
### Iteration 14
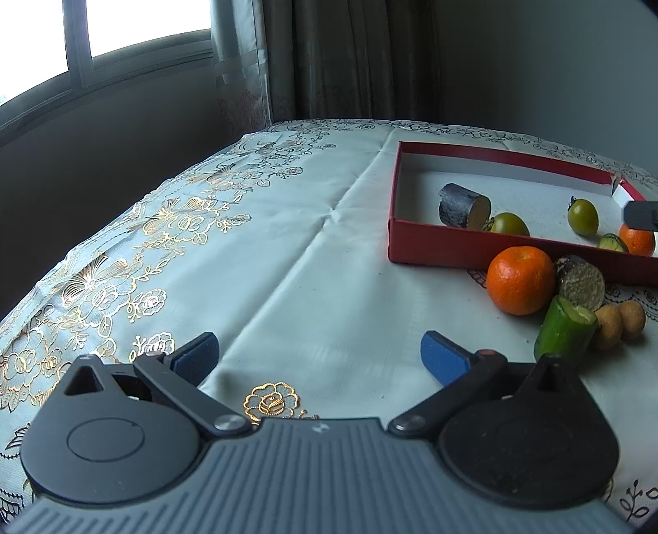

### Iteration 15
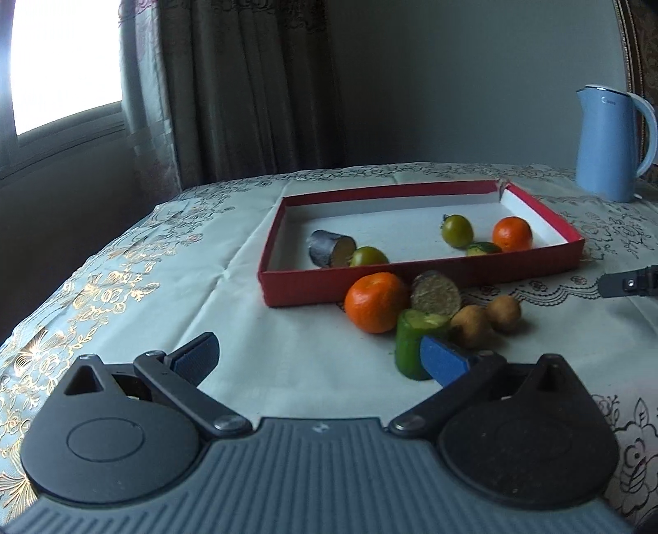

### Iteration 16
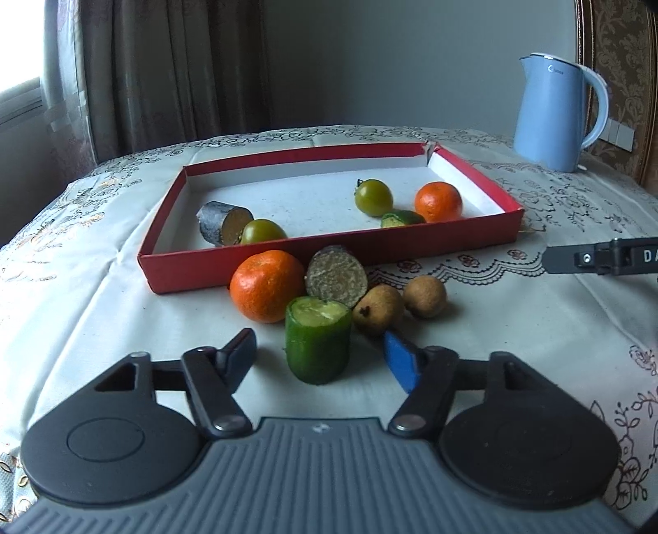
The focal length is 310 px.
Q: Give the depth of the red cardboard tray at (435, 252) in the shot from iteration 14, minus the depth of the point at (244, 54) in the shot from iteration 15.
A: -57.1 centimeters
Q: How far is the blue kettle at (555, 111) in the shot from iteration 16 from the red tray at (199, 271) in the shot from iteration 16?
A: 63.6 centimeters
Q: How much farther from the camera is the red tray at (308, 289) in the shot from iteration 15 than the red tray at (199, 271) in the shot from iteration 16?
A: 4.4 centimeters
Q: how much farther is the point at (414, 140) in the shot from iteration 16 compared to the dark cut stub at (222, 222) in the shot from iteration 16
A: 30.4 centimeters
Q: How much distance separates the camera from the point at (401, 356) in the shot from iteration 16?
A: 11.0 centimeters
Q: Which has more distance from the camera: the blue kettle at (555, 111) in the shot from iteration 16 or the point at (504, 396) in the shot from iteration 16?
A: The blue kettle at (555, 111) in the shot from iteration 16
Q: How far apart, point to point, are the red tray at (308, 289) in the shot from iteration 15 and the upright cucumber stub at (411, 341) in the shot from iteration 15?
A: 9.8 centimeters
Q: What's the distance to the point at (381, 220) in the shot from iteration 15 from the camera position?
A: 37.3 centimeters
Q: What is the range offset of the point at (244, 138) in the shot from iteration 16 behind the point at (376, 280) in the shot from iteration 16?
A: 34.4 centimeters
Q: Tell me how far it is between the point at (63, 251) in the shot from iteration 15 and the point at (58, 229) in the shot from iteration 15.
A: 6.0 centimeters
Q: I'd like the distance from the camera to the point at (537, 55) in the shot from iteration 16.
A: 38.0 centimeters
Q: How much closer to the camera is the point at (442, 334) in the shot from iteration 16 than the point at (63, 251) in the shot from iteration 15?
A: 42.8 centimeters
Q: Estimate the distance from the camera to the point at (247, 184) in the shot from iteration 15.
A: 61.1 centimeters
